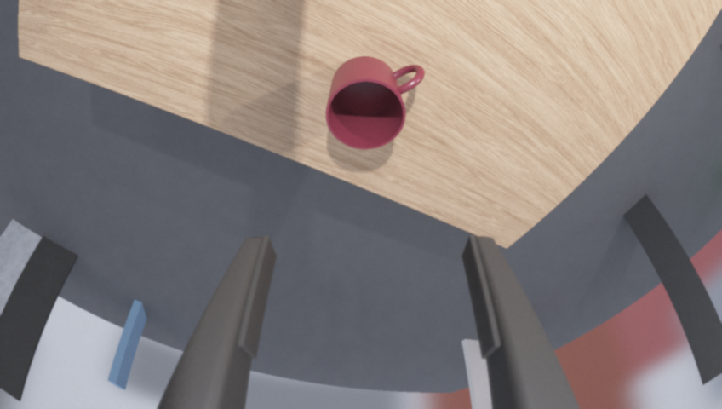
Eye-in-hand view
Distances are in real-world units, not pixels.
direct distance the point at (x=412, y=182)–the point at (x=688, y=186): 2.57 metres.
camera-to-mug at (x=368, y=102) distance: 0.40 metres.
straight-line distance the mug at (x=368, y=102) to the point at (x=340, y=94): 0.04 metres.
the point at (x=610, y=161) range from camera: 1.26 metres.
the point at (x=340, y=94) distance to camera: 0.40 metres.
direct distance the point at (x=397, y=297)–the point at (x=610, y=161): 1.67 metres.
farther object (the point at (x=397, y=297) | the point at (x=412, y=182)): The point at (x=397, y=297).
